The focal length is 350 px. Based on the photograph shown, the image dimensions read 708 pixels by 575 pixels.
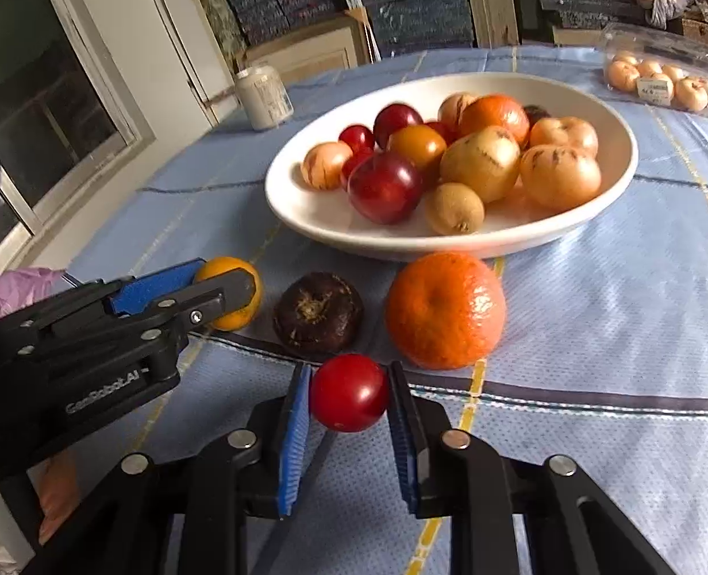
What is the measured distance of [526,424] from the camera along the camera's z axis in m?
0.113

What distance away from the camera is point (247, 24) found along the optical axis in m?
1.283

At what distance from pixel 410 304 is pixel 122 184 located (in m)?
1.363

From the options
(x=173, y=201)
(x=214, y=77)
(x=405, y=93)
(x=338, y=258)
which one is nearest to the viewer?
(x=338, y=258)

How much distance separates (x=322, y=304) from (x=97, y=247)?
367 millimetres

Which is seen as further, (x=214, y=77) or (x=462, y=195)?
(x=214, y=77)

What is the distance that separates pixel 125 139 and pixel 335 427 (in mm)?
1526

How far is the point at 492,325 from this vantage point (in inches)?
4.54

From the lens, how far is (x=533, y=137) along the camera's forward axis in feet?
0.607

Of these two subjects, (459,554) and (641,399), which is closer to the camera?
(459,554)

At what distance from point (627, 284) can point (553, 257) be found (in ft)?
0.140

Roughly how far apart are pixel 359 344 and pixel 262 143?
0.344m

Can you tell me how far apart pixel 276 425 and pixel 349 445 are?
2.19 inches

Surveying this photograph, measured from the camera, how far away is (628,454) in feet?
0.290

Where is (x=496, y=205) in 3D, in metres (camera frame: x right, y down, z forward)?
(0.080, -0.046, 0.183)

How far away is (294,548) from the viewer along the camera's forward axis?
0.344 feet

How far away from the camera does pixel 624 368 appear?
110 millimetres

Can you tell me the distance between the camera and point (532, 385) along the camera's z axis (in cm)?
12.3

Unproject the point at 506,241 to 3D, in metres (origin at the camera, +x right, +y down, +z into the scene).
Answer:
(0.060, -0.018, 0.129)

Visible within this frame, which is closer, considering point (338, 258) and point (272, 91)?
point (338, 258)

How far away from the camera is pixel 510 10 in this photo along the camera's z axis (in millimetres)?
862

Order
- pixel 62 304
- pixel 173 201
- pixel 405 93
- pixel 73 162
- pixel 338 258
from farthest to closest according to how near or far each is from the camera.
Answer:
pixel 73 162
pixel 173 201
pixel 405 93
pixel 338 258
pixel 62 304

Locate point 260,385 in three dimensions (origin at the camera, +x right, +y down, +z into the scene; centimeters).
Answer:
(-4.5, 4.8, 16.4)
